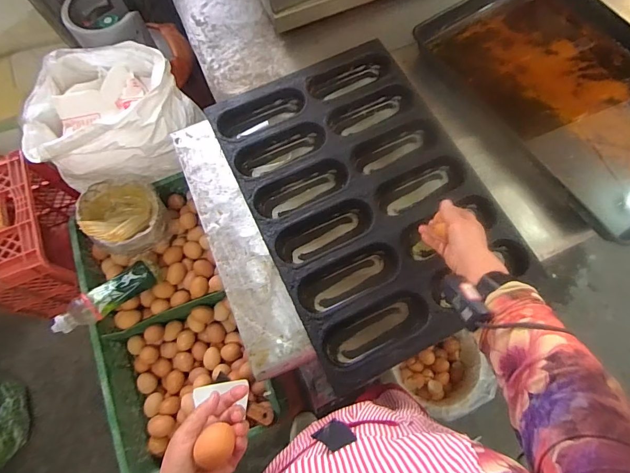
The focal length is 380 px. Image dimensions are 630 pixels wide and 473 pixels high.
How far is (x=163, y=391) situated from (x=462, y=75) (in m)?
0.99

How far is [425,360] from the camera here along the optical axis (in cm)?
110.9

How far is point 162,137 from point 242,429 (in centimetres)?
68.5

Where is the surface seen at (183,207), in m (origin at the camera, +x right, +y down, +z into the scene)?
(-0.347, -0.077, 1.058)

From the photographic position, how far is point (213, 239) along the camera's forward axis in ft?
2.44

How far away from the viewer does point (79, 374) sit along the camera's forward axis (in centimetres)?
137.1

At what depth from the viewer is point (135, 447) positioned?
0.83 meters

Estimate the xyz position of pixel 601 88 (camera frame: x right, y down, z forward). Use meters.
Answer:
(0.611, -0.315, 0.769)

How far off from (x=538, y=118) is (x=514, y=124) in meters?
0.05

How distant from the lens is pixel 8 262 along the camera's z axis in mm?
846

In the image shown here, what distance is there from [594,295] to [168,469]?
4.998 feet

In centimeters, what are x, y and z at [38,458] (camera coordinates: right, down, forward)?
(-87.0, 70.5, 127.8)

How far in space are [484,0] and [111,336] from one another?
1.17 metres

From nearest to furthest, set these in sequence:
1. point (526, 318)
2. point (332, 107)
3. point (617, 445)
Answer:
point (617, 445) < point (526, 318) < point (332, 107)

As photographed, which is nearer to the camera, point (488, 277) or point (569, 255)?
point (488, 277)

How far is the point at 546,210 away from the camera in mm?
712

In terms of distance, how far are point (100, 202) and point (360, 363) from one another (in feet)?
2.37

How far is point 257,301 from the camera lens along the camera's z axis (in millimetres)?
682

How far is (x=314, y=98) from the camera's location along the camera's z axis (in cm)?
80.7

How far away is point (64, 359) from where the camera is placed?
136.9cm

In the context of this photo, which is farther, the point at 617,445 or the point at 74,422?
the point at 74,422

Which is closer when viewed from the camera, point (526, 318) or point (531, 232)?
point (526, 318)

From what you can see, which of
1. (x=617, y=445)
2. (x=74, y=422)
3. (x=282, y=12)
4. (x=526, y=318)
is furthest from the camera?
(x=74, y=422)
